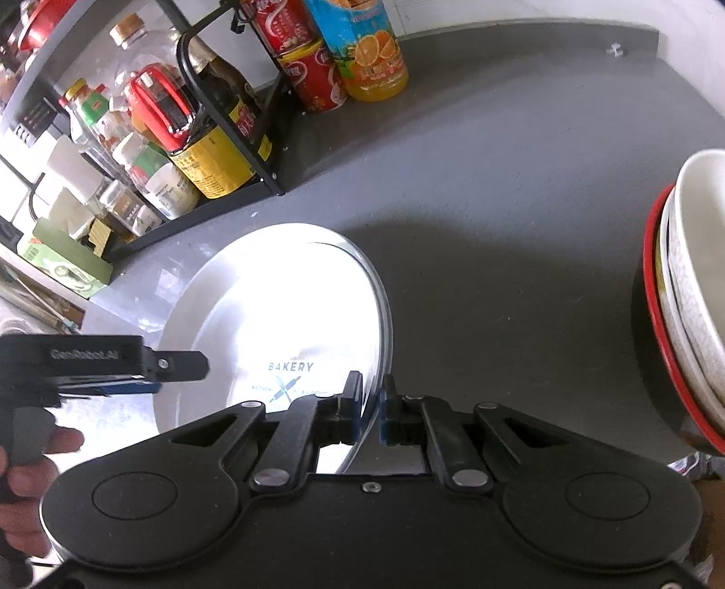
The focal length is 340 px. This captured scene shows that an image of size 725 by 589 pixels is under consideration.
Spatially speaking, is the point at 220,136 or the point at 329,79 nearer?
the point at 220,136

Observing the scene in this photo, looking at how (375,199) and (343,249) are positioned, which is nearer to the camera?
(343,249)

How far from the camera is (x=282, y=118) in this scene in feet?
1.28

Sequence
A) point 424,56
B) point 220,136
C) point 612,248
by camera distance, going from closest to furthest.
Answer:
point 612,248 → point 220,136 → point 424,56

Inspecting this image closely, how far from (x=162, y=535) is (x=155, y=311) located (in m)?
0.40

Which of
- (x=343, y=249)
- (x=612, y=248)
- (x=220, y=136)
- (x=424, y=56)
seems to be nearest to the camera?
(x=343, y=249)

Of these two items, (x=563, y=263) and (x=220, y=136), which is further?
(x=220, y=136)

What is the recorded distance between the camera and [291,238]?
216 mm

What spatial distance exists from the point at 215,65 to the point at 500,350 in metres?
0.42

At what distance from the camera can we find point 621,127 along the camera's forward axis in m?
0.26

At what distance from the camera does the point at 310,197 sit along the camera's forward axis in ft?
1.10

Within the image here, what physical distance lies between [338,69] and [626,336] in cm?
42.9

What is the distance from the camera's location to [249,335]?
0.23m

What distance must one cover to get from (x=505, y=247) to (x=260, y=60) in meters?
0.42

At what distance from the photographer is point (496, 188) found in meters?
0.27

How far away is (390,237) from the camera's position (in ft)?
0.93

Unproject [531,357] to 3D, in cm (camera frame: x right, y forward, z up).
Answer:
(10.6, 20.8, -3.8)

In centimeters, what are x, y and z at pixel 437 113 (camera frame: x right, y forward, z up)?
(7.2, 33.5, 21.1)

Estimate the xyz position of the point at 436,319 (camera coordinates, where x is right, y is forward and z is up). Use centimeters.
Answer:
(4.5, 24.1, -1.3)

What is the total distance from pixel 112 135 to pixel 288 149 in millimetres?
249

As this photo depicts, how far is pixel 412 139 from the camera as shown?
32.8cm

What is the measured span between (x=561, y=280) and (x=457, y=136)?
18.5 centimetres

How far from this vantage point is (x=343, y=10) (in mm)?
258
